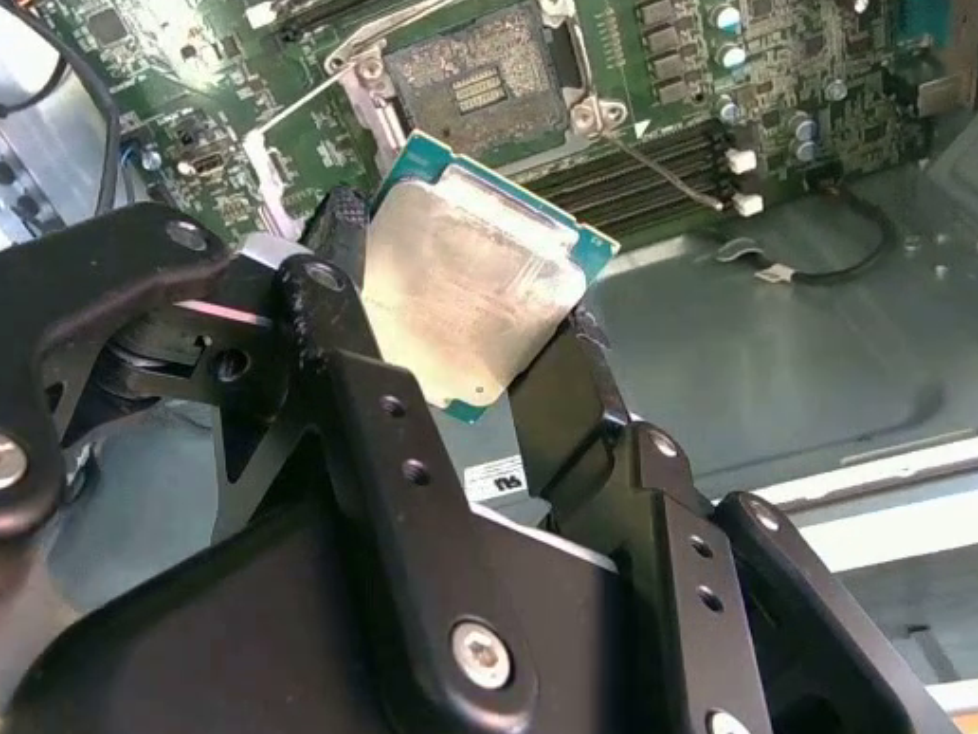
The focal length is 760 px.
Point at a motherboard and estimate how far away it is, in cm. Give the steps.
Position in the image: (603, 40)
Edge pixels: (97, 62), (942, 62)
Apparent span = 942 - 97 = 845 px
True span ≈ 30.9 cm
Distance from the camera = focal length × true span / apparent span = 760 × 30.9 / 845 = 27.8 cm
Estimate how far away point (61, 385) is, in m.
0.084
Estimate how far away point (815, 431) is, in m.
0.227
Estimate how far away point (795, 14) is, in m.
0.271
